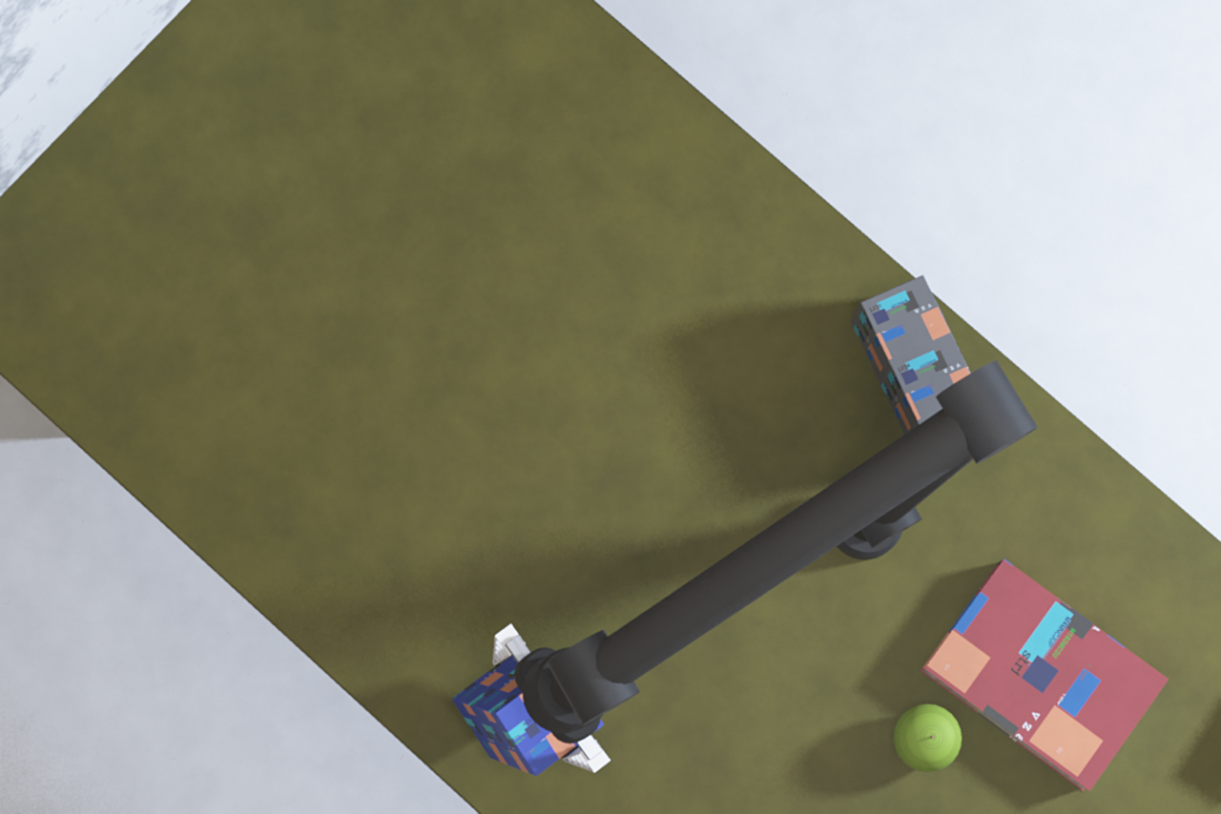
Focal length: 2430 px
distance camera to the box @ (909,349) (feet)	7.3
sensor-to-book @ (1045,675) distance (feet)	7.4
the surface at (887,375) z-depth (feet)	7.4
